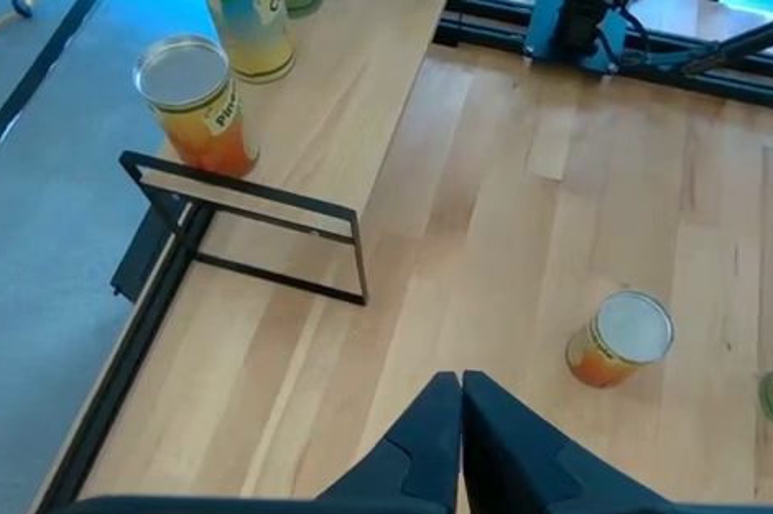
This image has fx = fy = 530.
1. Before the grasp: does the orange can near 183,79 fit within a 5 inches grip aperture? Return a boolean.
true
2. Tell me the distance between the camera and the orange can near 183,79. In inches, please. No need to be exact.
about 15 inches
